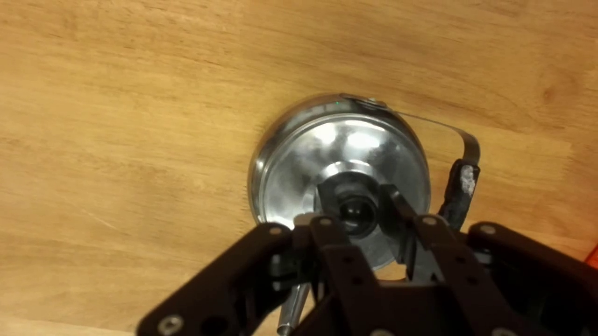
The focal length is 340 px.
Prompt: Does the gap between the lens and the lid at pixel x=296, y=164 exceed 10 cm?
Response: Yes.

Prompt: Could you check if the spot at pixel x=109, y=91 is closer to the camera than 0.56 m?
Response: Yes.

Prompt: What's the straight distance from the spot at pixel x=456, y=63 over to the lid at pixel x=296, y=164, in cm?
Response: ~15.2 cm.

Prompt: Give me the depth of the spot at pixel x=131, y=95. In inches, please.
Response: ~9.7 in.

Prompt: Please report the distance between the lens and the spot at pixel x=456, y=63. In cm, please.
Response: ~24.8 cm.

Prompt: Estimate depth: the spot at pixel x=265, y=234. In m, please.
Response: ~0.116 m.

